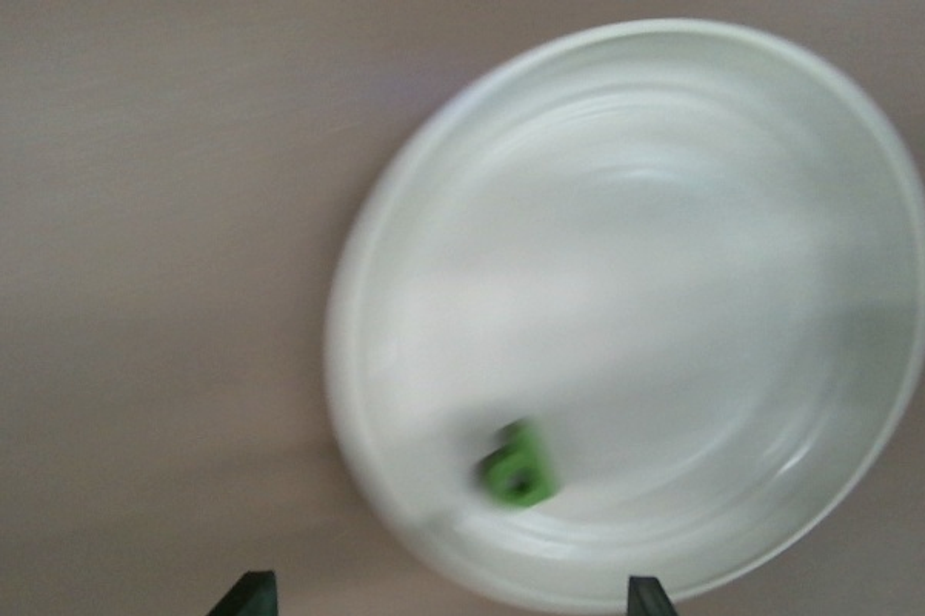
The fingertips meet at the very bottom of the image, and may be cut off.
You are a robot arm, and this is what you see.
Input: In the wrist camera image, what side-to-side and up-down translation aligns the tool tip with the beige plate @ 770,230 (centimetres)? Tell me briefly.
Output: The move is 10.8 centimeters right and 10.4 centimeters up.
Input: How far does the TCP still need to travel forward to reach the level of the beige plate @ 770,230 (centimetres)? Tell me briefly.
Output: 5.6 centimeters forward.
